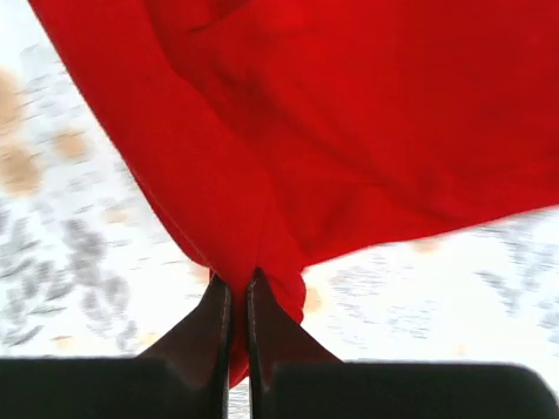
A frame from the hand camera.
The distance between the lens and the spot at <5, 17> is 10 inches.
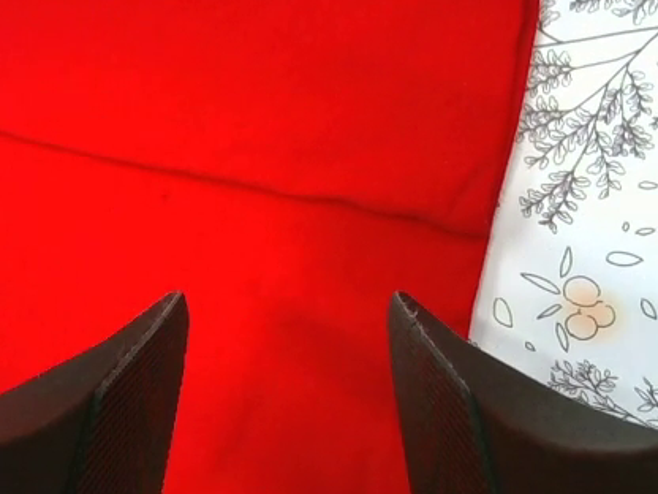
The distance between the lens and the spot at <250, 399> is 8 inches.
